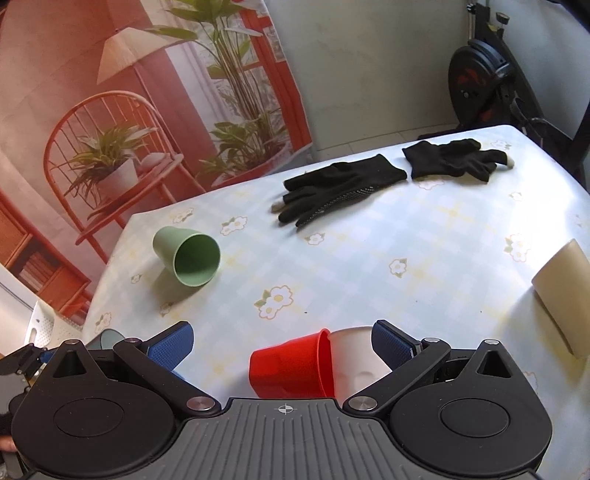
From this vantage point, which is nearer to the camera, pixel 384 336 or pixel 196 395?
pixel 196 395

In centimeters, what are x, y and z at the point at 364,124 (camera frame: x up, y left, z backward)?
(68.2, -41.7, -126.2)

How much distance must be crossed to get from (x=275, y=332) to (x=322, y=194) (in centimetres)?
20.6

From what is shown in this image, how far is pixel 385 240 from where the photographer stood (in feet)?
1.038

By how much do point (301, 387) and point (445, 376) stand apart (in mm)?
139

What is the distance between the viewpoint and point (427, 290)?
0.260 metres

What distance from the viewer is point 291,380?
19.8cm

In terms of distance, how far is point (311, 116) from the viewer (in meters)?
1.218

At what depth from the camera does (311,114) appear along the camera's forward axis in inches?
47.69

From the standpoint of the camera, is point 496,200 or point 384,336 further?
point 496,200

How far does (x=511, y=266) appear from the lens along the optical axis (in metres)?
0.233

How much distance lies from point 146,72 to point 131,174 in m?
0.323

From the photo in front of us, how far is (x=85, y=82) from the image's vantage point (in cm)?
50.1

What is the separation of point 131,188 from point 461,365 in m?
0.920

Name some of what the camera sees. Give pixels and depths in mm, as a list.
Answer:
- white cup [360,360]: 189 mm

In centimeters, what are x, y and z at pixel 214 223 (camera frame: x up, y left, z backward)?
(5.6, 11.4, -44.6)

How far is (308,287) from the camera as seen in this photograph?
0.312 m
